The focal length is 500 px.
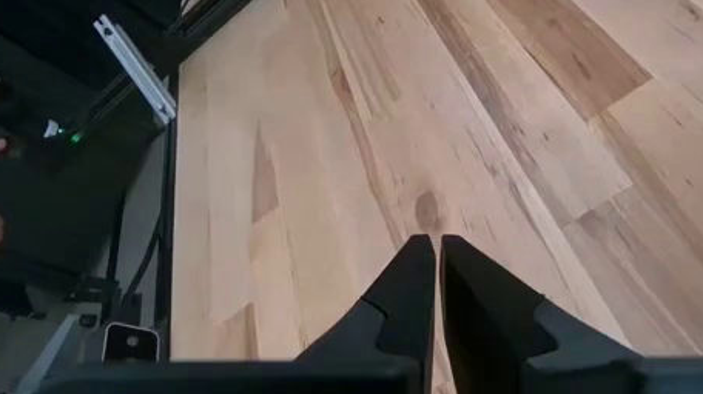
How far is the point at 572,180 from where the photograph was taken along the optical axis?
266mm

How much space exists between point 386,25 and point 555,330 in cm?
41.6

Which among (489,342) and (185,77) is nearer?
(489,342)

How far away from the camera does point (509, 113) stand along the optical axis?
12.29 inches

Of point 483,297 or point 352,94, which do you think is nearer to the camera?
point 483,297

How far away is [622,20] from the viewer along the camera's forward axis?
0.941 feet

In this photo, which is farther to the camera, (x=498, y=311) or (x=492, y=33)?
(x=492, y=33)

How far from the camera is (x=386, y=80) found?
0.407 m

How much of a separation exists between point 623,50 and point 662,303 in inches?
5.93

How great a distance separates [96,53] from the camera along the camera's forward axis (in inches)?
106.43

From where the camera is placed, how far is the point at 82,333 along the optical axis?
2442 millimetres

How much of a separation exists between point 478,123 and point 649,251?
135 millimetres

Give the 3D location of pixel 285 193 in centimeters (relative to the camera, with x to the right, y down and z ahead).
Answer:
(-5.3, -0.4, 42.4)

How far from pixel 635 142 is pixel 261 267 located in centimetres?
27.9

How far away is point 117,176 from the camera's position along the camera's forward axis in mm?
2745

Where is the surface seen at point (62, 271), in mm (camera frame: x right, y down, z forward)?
(-1379, 354, 2535)

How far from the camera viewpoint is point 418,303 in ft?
0.241

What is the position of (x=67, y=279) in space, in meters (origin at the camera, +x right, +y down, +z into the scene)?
(-1.364, 0.393, 2.550)

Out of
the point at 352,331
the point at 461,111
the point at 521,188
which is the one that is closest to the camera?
the point at 352,331

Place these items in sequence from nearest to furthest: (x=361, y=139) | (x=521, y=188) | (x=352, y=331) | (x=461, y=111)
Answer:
(x=352, y=331) < (x=521, y=188) < (x=461, y=111) < (x=361, y=139)

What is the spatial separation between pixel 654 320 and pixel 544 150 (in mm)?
110

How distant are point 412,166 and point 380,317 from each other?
282mm

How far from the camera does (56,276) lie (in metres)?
2.512
